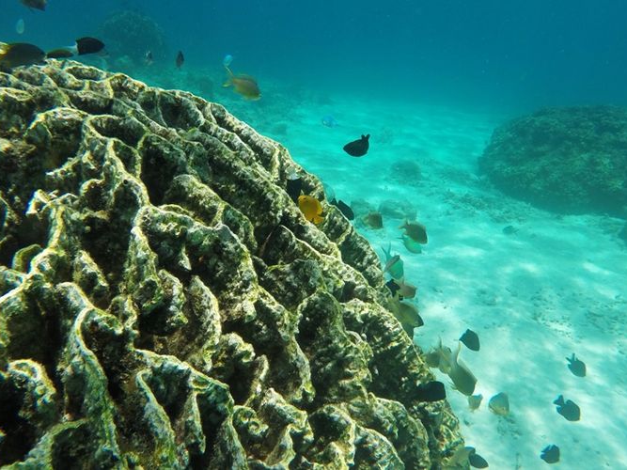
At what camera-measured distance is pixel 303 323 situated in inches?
104

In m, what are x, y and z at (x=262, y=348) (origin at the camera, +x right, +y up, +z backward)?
(-0.32, -0.71, -2.31)

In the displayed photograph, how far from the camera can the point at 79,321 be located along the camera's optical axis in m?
1.54

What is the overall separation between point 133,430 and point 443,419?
385 cm

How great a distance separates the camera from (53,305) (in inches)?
66.7

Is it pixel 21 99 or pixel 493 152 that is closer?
pixel 21 99

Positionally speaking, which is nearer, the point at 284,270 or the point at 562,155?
the point at 284,270

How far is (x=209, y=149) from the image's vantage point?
3.00 metres

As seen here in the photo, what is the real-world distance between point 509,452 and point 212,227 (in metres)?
7.48

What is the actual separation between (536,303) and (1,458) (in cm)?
1248

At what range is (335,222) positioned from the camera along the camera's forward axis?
13.8ft

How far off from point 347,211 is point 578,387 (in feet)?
24.2

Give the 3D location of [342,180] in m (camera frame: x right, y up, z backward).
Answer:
(1.31, 2.43, -16.51)

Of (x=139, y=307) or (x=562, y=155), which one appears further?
(x=562, y=155)

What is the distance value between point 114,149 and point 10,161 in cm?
81

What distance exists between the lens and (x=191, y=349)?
1963 millimetres

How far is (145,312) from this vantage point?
1.84 meters

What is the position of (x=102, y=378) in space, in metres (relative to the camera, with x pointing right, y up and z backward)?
(-0.80, -0.55, -1.41)

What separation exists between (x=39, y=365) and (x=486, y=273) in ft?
40.3

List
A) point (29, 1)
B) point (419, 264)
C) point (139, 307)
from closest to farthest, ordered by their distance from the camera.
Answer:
point (139, 307)
point (29, 1)
point (419, 264)

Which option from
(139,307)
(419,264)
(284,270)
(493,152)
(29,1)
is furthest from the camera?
(493,152)

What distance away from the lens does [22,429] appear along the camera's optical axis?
1.35 m

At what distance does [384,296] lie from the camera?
14.8 ft
